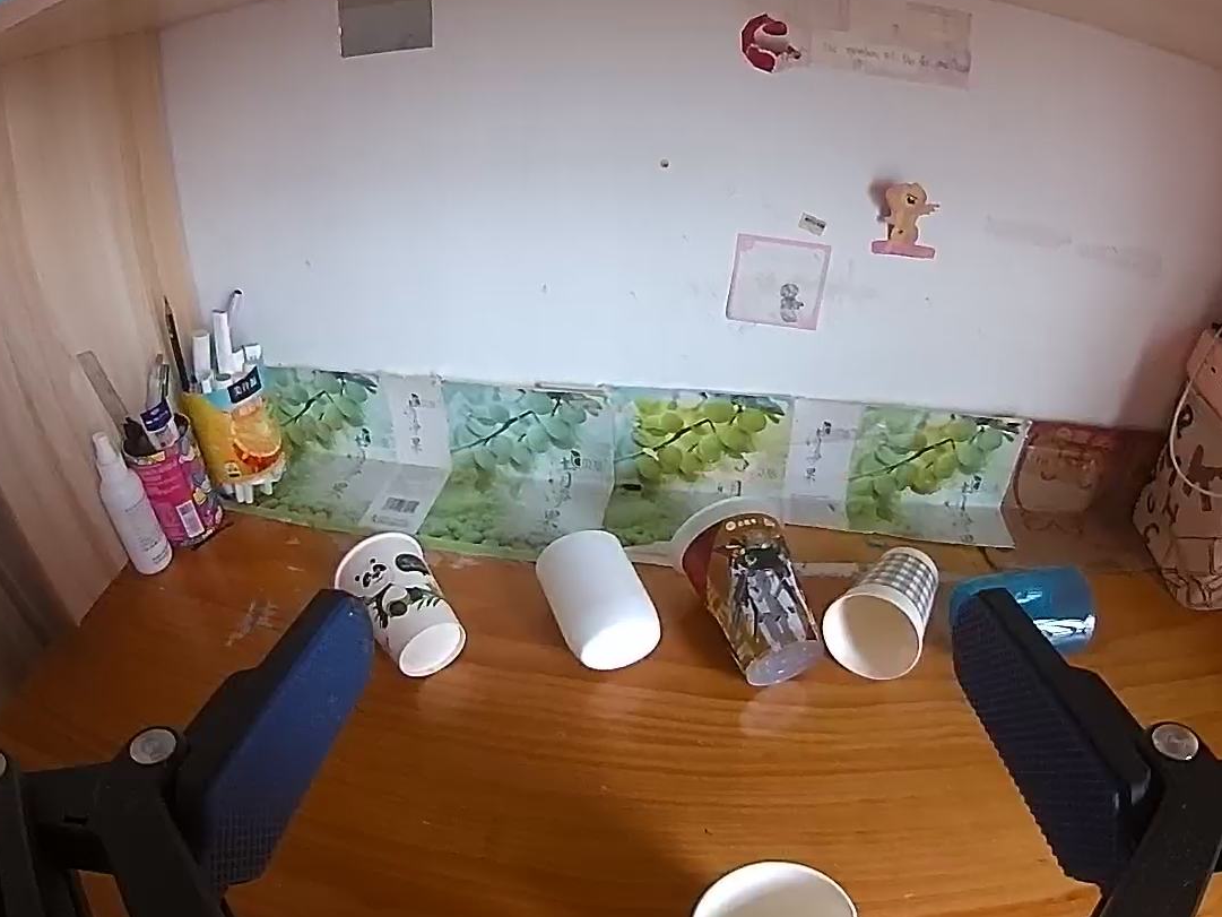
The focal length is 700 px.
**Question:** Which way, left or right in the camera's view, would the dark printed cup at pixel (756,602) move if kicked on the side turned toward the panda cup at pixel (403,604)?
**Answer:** Right.

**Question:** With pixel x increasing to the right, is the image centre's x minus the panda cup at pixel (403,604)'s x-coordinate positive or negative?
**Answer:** Positive.

